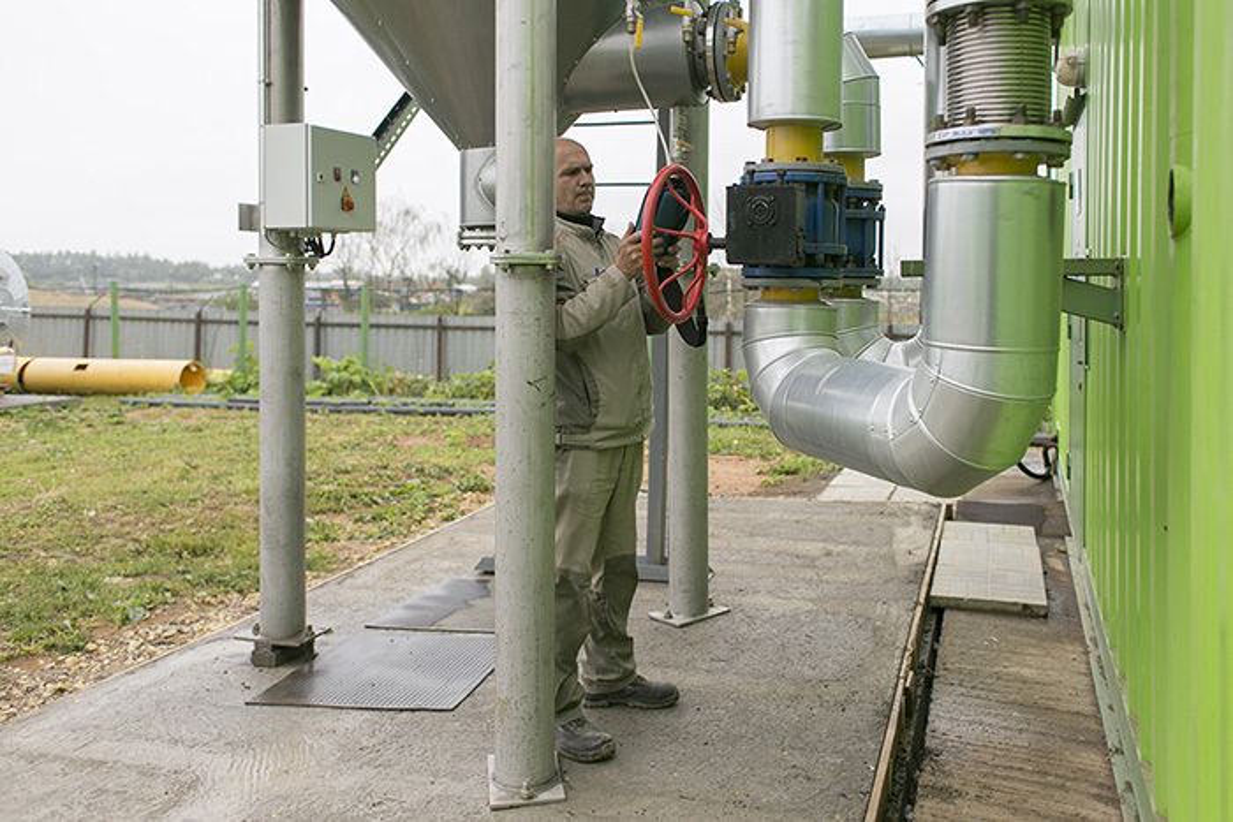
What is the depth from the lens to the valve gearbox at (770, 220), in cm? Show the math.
Edge pixels: (765, 182), (765, 267)
Real size across the line of sight ≈ 26.1 cm
Size in pixels = 267 - 182 = 85 px
Focal length ≈ 1090 px
Distance = focal length × real size / size in pixels = 1090 × 26.1 / 85 = 334.7 cm
